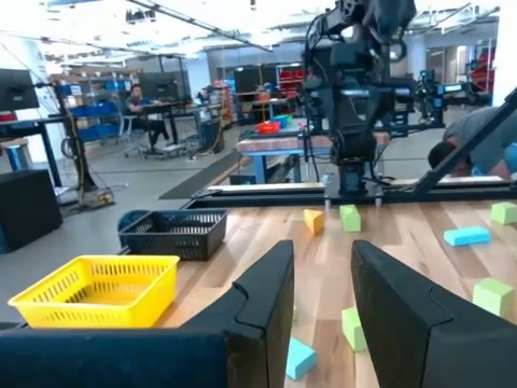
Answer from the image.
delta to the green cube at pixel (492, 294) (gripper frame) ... right by 202 millimetres / down by 171 millimetres / forward by 219 millimetres
